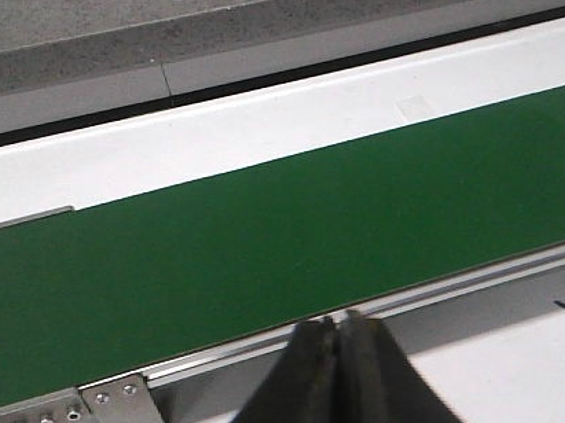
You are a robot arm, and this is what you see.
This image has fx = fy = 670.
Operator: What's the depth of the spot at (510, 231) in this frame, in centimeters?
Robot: 42.1
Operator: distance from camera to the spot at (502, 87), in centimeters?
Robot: 64.8
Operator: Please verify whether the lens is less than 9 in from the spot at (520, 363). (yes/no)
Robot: no
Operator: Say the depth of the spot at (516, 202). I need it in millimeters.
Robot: 438
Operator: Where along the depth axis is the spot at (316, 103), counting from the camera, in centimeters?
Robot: 67.0
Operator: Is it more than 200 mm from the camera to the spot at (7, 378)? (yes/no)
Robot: yes
